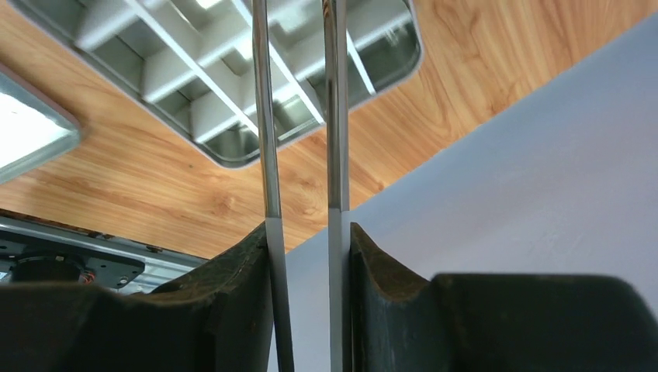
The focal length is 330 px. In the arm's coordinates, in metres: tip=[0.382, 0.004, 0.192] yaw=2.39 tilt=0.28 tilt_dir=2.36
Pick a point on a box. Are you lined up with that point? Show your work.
Box: pixel (233, 85)
Spot straight below the gripper: (267, 72)
Gap right in the picture ≈ -0.025 m
Gap up in the picture ≈ -0.017 m
Picture right, in the arm's axes = (cos(yaw), sin(yaw)) = (cos(2.39), sin(2.39)) = (-0.731, 0.683)
Picture up, in the arm's axes = (-sin(yaw), cos(yaw)) = (-0.683, -0.731)
Move = gap right * picture right + gap up * picture up = -0.025 * (-0.731, 0.683) + (-0.017) * (-0.683, -0.731) = (0.030, -0.005) m
Target = tip + move = (0.382, 0.004) + (0.030, -0.005) = (0.412, -0.001) m
Distance to move = sqrt(0.030^2 + (-0.005)^2) = 0.030 m
Lined up (within 0.02 m)? 0.030 >= 0.02, so no
